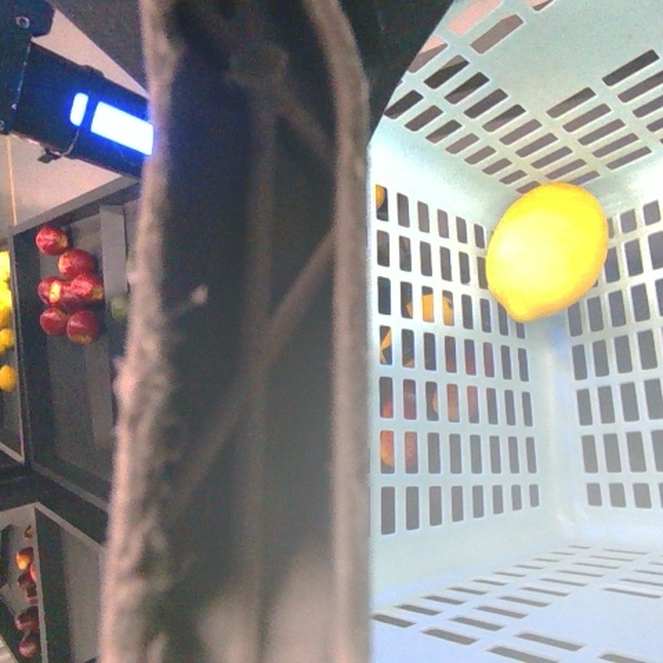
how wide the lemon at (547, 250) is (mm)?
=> About 76 millimeters across.
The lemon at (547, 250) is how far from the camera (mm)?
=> 302 millimeters.
